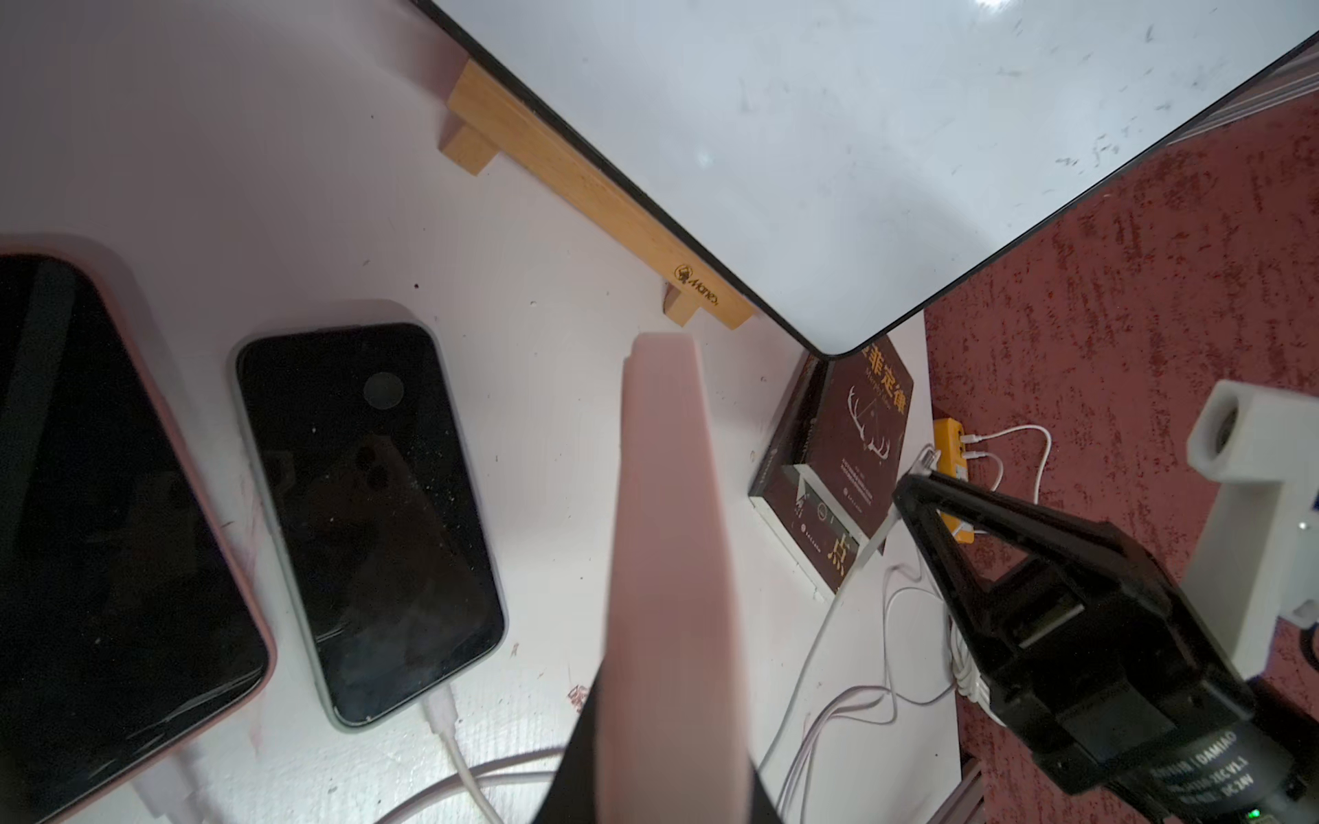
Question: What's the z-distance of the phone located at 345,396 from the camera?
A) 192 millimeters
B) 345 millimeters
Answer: A)

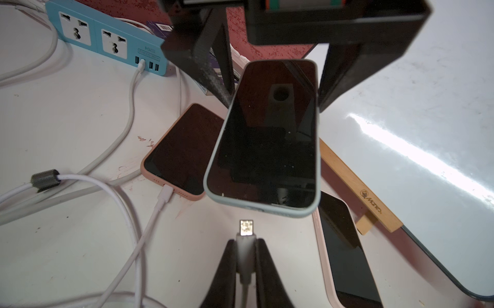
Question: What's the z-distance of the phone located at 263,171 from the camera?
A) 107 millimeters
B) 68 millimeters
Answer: A)

